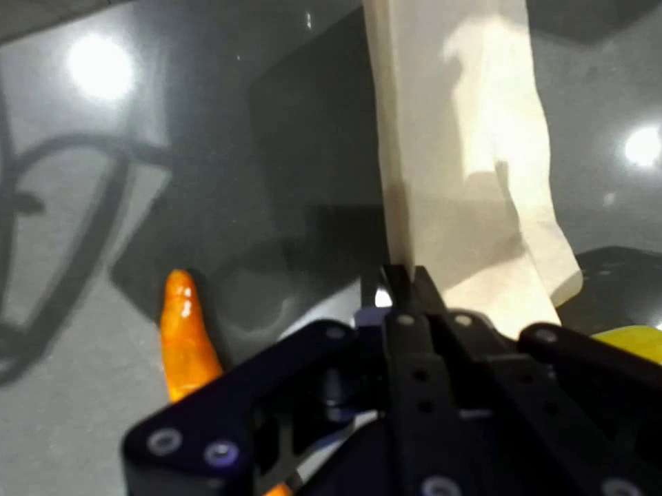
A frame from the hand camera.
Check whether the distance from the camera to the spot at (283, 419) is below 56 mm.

No

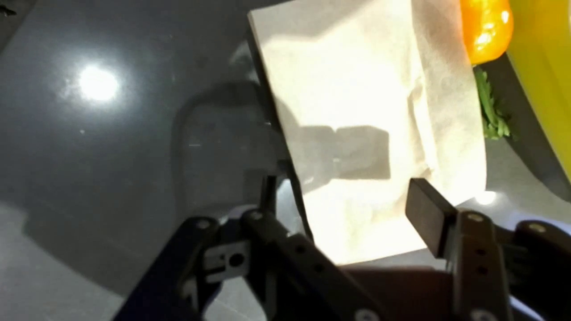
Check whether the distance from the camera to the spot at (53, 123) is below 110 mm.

No

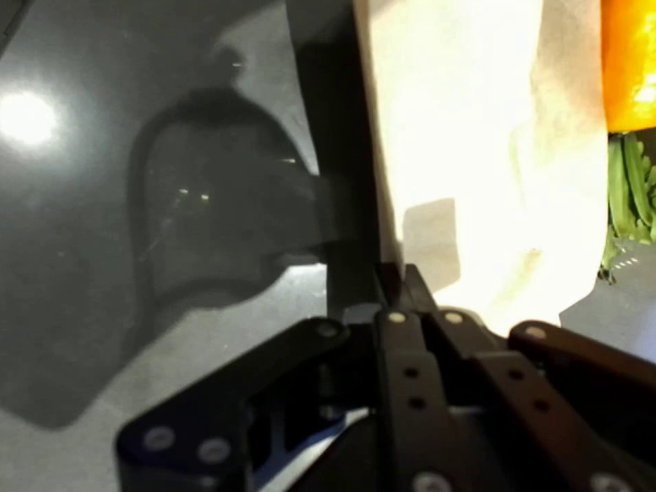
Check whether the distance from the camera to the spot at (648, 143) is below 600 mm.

Yes

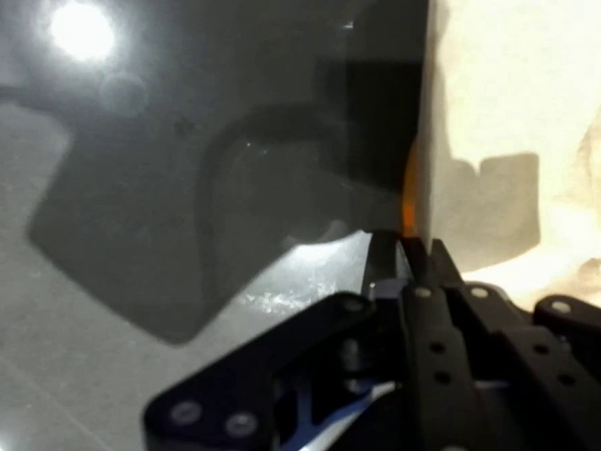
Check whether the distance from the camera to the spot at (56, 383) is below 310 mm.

Yes

